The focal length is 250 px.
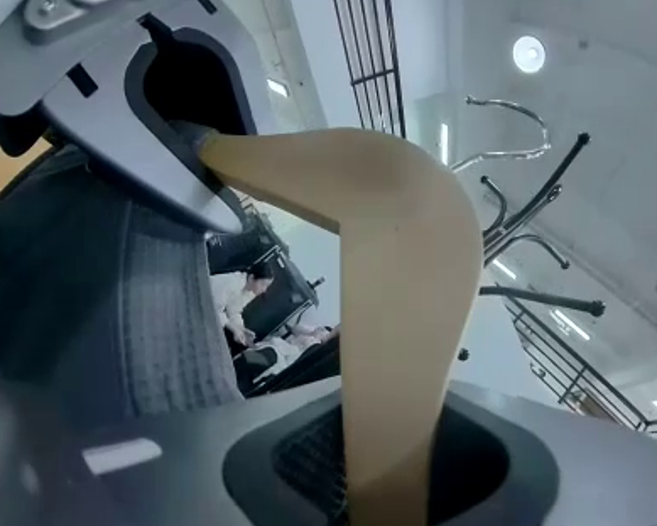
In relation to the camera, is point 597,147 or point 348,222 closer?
point 348,222

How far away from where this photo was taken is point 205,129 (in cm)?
12.4

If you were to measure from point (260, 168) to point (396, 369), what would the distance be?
10.0 centimetres

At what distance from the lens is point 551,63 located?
2219 mm

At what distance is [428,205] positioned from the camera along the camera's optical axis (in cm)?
8.7

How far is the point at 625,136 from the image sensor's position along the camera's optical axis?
1.843 m

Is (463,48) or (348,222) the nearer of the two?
(348,222)

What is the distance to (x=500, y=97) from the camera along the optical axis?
3.290m

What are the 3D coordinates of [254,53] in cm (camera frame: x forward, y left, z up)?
(12.1, 4.8, 11.3)

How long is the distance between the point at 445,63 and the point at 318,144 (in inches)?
202.83

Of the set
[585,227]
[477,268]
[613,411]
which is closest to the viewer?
[477,268]

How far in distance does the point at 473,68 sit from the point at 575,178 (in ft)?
9.089

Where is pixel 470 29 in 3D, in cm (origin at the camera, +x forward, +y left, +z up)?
(283.9, -206.7, 395.2)

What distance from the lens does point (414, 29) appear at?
9.301 feet

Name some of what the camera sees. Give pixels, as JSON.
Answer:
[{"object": "grey garment", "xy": [122, 296]}]

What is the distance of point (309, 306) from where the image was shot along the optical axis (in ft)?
9.008

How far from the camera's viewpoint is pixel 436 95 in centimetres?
387.0

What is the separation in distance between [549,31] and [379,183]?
189.86 inches
